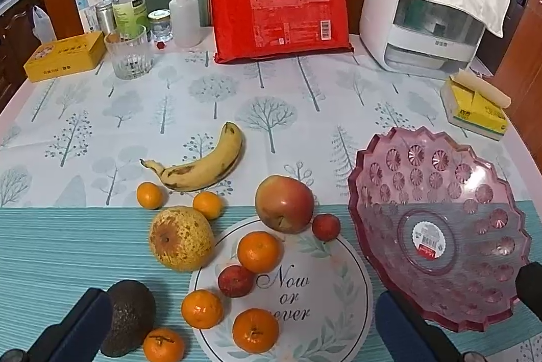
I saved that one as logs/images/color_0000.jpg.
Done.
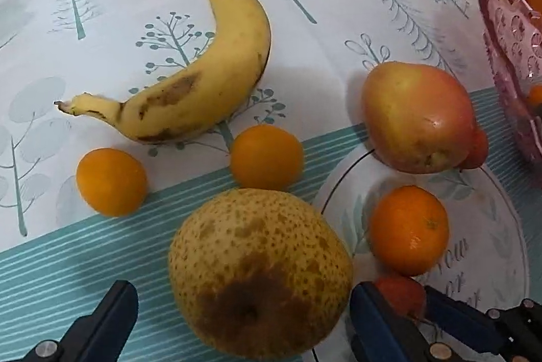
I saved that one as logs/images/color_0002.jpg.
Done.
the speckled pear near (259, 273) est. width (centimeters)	6.2
